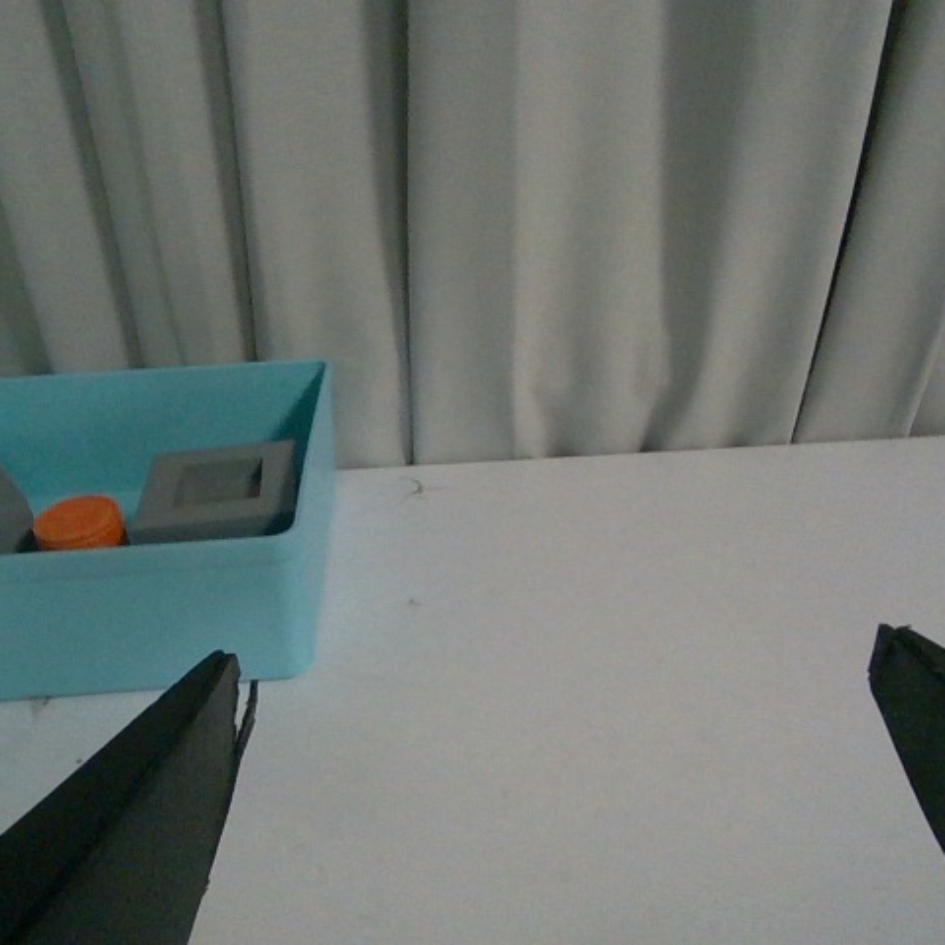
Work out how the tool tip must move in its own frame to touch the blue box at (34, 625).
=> It's 0.229 meters to the left, 0.195 meters down and 0.233 meters forward in the gripper's frame.
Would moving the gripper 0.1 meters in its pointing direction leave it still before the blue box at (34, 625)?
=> Yep.
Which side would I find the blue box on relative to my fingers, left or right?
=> Confirmed: left.
